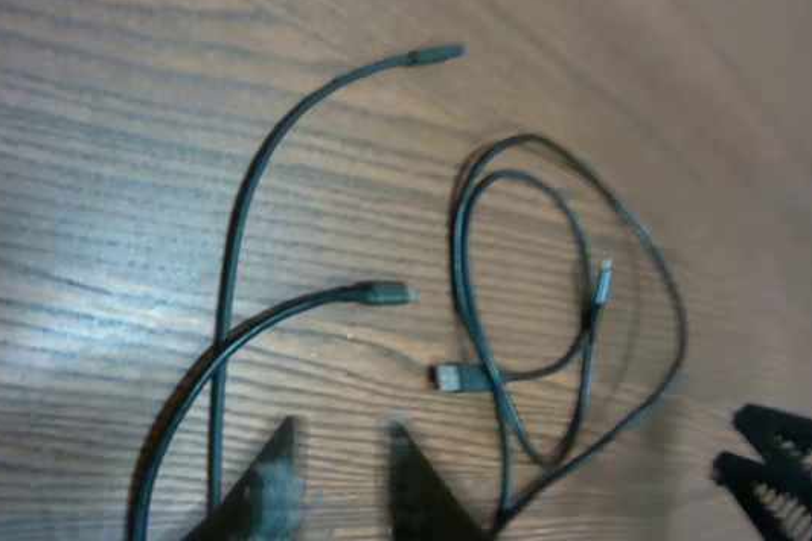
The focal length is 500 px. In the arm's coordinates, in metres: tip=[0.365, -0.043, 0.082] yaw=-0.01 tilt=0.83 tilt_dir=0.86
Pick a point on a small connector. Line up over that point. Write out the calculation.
Small connector: pixel (436, 54)
Going straight down, the gripper lands at: (191, 396)
Offset right in the picture ≈ 0.112 m
Offset up in the picture ≈ 0.163 m
Picture right, in the arm's axes = (cos(yaw), sin(yaw)) = (cos(-0.01), sin(-0.01)) = (1.000, -0.010)
Picture up, in the arm's axes = (-sin(yaw), cos(yaw)) = (0.010, 1.000)
Move = offset right × picture right + offset up × picture up = 0.112 × (1.000, -0.010) + 0.163 × (0.010, 1.000) = (0.114, 0.162) m
Goal = tip + move = (0.365, -0.043) + (0.114, 0.162) = (0.479, 0.119) m
Distance to move = √(0.114² + 0.162²) = 0.198 m
Lined up already (within 0.02 m)? 0.198 ≥ 0.02, so no
